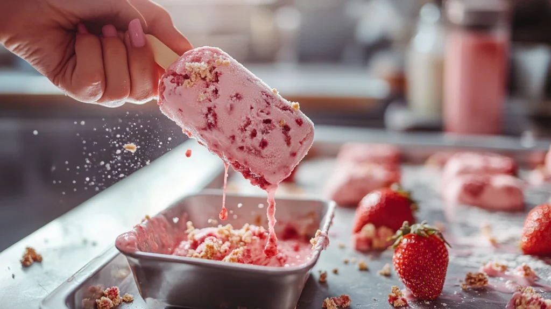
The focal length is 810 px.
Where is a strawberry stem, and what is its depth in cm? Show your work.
Pixel: (417, 231)
Opposite edges: (389, 238), (440, 232)
Apparent size = sqrt((440 - 389)^2 + (238 - 232)^2) = 51 px
Real size ≈ 3.2 cm
Depth = focal length * real size / apparent size = 810 * 3.2 / 51 = 50.8 cm
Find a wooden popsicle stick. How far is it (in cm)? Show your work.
Pixel: (162, 52)
Opposite edges: (146, 34), (171, 64)
Apparent size = sqrt((171 - 146)^2 + (64 - 34)^2) = 39 px
Real size ≈ 2.3 cm
Depth = focal length * real size / apparent size = 810 * 2.3 / 39 = 47.8 cm
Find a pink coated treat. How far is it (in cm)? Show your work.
Pixel: (235, 115)
Opposite edges: (169, 67), (298, 161)
Apparent size = sqrt((298 - 169)^2 + (161 - 67)^2) = 160 px
Real size ≈ 9.1 cm
Depth = focal length * real size / apparent size = 810 * 9.1 / 160 = 46.1 cm
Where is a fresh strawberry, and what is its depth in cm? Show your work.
Pixel: (421, 259)
Opposite edges: (414, 224), (429, 300)
Apparent size = sqrt((429 - 414)^2 + (300 - 224)^2) = 77 px
Real size ≈ 4.6 cm
Depth = focal length * real size / apparent size = 810 * 4.6 / 77 = 48.4 cm
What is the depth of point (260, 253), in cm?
48.6
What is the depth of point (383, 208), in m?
0.574
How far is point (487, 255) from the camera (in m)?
0.555
